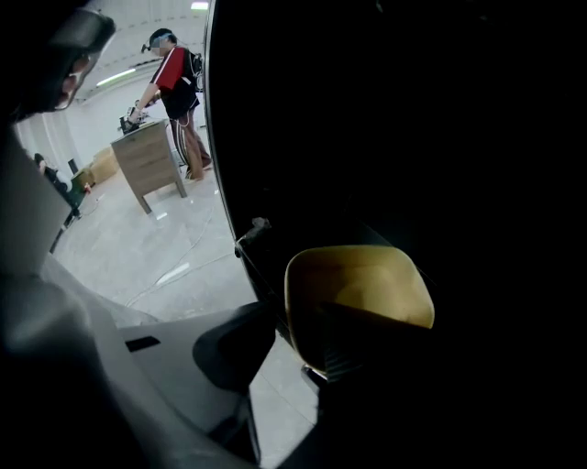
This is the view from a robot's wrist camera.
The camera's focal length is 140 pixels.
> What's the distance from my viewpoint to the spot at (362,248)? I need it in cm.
13.9 cm
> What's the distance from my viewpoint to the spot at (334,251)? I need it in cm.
13.8 cm
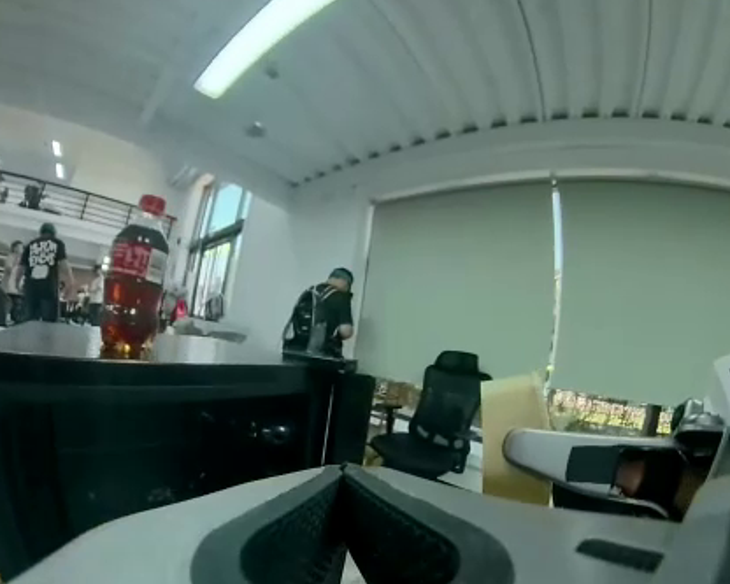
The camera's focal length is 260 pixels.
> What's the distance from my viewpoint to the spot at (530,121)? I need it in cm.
191.3 cm
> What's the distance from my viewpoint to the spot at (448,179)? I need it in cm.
235.7 cm
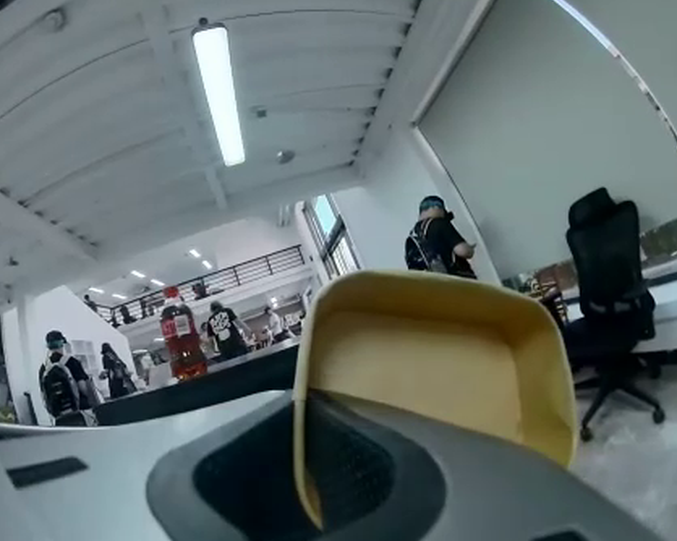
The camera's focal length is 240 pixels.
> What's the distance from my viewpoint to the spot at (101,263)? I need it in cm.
231.5 cm
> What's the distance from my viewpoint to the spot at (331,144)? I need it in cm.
284.0 cm
